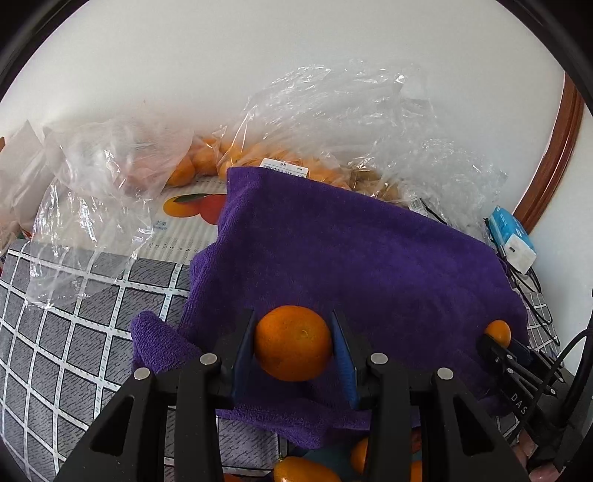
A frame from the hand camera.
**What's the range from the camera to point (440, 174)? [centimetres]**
27.2 centimetres

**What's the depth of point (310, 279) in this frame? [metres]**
0.183 metres

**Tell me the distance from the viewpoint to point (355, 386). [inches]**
2.6 inches

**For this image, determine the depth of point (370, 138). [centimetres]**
27.0 centimetres

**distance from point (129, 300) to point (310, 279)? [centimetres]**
14.4 centimetres

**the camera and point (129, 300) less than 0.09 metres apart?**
no

